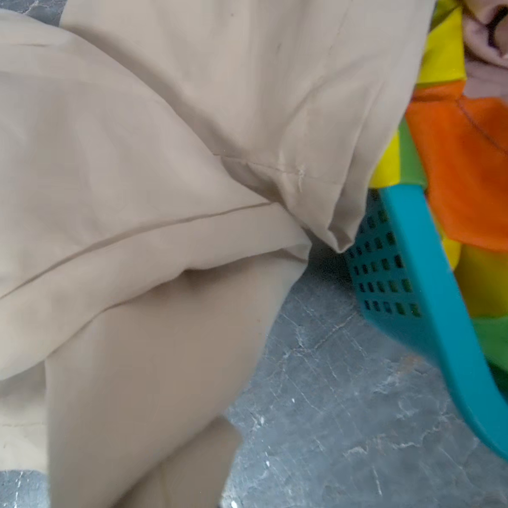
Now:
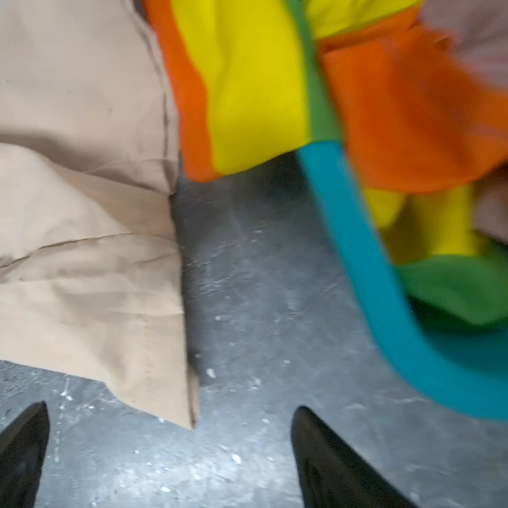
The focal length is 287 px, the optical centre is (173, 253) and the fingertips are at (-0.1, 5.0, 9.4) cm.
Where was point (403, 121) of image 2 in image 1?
[477, 180]
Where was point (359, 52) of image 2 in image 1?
[433, 109]
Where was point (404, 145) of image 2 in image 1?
[480, 202]
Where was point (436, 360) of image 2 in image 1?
out of view
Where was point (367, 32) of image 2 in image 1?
[424, 93]
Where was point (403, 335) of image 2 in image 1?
[483, 393]
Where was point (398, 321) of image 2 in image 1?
[478, 377]
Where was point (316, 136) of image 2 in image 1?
[404, 178]
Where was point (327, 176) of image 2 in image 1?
[412, 219]
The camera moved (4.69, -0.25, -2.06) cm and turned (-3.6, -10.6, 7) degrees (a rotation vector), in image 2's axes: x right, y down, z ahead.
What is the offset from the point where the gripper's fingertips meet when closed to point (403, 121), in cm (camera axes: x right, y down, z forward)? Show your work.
Same point in image 1: (477, 180)
Lens distortion: small
Corrected for the turn = (477, 180) rotated by (3.6, 10.6, -7) degrees = (613, 86)
Disparity in x = 613 − 403 = 210 px
Pixels from centre = 613 − 173 = 440 px
Depth = (focal length × move right − pixels from centre × move ahead) ÷ disparity = (287 × 4.69 − 440 × (-2.06)) ÷ 210 = (1346.03 − (-906.4)) ÷ 210 = 2252.43 ÷ 210 = 10.7 cm
Right of the camera ≈ 8.6 cm
Down from the camera ≈ -4.7 cm
Offset = (right, down, depth) − fingertips = (8.6, -4.7, 10.7) − (-0.1, 5.0, 9.4) = (8.7, -9.7, 1.3) cm
Between the fingers? no
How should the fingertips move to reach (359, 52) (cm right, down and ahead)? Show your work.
Same point in image 1: (433, 109)
Lens distortion: small
Corrected for the turn = (433, 109) rotated by (3.6, 10.6, -7) degrees = (538, 6)
Disparity in x = 538 − 359 = 179 px
Pixels from centre = 538 − 173 = 365 px
Depth = (focal length × move right − pixels from centre × move ahead) ÷ disparity = (287 × 4.69 − 365 × (-2.06)) ÷ 179 = (1346.03 − (-751.9)) ÷ 179 = 2097.93 ÷ 179 = 11.7 cm
Right of the camera ≈ 7.6 cm
Down from the camera ≈ -7.7 cm
Offset = (right, down, depth) − fingertips = (7.6, -7.7, 11.7) − (-0.1, 5.0, 9.4) = (7.7, -12.7, 2.3) cm
Between the fingers? no
